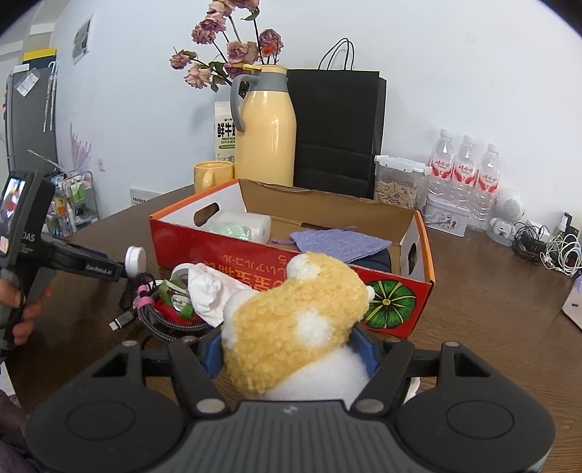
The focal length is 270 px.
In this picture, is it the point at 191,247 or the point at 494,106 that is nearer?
the point at 191,247

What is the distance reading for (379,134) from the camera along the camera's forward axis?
22.81 inches

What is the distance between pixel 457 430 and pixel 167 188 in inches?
50.18

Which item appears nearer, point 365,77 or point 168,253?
point 168,253

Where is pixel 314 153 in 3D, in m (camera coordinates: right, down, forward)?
(0.056, -0.269, 0.626)

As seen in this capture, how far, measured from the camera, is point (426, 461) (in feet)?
0.12

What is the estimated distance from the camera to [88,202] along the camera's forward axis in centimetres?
149.7

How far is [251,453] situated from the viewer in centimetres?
4.1

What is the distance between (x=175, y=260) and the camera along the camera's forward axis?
0.32 metres

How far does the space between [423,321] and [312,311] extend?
0.23m

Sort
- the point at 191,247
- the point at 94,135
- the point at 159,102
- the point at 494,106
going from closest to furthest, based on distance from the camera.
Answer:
the point at 191,247
the point at 494,106
the point at 159,102
the point at 94,135

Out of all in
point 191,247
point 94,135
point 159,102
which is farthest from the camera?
point 94,135

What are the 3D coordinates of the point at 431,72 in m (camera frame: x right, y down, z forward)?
(0.349, -0.475, 0.482)

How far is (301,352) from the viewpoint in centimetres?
10.2

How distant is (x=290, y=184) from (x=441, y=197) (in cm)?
35.9

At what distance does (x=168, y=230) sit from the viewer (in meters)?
0.29

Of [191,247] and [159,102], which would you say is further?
[159,102]

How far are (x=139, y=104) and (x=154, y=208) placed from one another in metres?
0.87

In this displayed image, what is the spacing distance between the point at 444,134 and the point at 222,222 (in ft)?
1.79

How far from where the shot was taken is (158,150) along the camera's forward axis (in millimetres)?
1032

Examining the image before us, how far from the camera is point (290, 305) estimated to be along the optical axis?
11.2 centimetres

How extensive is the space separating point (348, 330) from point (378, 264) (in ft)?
0.72

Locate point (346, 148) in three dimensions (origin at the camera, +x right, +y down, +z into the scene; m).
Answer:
(0.127, -0.265, 0.581)
